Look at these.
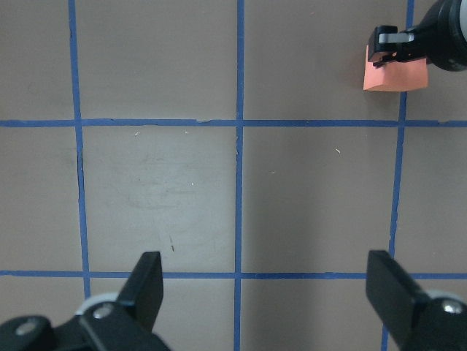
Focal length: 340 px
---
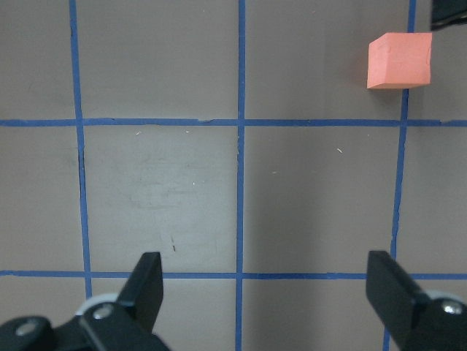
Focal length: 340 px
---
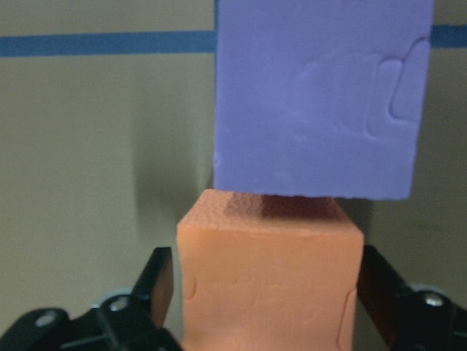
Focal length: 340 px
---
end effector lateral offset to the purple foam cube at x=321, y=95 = Right: 1.3 cm
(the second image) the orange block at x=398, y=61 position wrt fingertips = Right: 18.4 cm; up: 12.2 cm; forward: 31.2 cm
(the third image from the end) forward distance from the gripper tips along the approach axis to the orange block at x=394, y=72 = 31.0 cm
